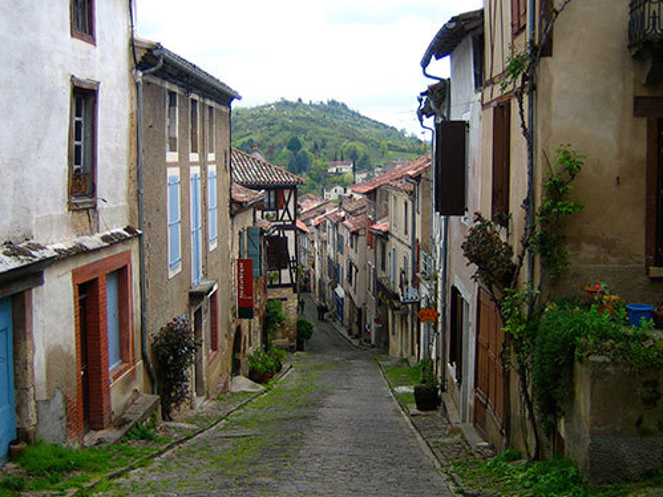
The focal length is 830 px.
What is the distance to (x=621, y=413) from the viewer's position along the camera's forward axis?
802 centimetres

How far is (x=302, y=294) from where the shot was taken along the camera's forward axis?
7521cm

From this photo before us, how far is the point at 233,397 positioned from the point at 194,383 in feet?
9.41

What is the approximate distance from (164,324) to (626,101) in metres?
9.28

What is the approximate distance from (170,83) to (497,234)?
25.0 ft

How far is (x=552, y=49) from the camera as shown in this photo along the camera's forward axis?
366 inches

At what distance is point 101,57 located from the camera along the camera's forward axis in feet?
39.0

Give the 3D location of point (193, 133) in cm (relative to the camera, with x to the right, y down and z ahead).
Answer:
(-303, -252, 1831)

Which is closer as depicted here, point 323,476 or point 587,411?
point 587,411

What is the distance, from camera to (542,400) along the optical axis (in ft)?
29.7

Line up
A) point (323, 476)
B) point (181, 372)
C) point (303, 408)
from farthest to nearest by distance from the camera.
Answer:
point (303, 408)
point (181, 372)
point (323, 476)

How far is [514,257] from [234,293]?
15.6 meters

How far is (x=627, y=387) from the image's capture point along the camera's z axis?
7993 mm

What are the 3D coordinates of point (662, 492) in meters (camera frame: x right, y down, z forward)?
(3.03, 2.24, 7.64)

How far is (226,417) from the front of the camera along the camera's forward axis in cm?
1691

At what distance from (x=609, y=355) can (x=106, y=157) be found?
760 cm

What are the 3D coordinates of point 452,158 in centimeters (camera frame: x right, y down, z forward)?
(215, -160, 1487)

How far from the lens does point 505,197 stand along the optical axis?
37.5 ft

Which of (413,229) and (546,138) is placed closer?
(546,138)

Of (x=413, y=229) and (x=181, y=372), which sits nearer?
(x=181, y=372)

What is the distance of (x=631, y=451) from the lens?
8.03 m

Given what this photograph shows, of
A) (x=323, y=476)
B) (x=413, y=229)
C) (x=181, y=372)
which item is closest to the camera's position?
(x=323, y=476)

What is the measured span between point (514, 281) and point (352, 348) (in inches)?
1403
